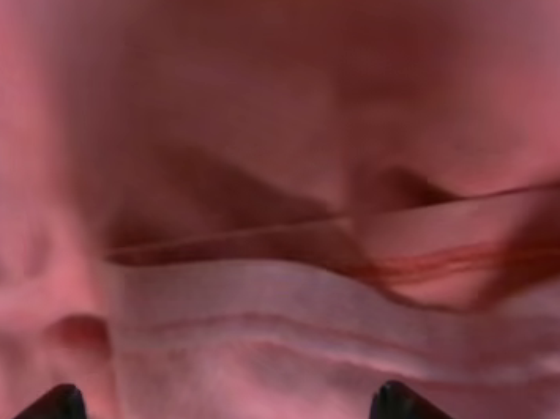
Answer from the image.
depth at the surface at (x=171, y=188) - 14 cm.
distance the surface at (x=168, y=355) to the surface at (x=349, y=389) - 5 cm.
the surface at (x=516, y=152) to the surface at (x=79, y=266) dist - 13 cm.
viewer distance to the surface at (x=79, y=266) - 14 cm.
